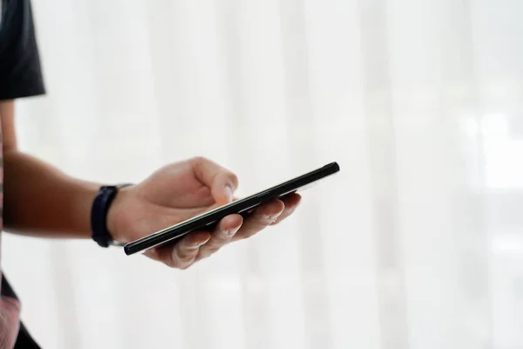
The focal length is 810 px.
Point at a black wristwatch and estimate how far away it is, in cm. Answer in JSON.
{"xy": [102, 214], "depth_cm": 67.2}
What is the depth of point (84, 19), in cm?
89.0
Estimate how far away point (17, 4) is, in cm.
65.9
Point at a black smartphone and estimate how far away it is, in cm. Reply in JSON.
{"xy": [230, 209], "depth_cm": 53.9}
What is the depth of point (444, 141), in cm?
82.7
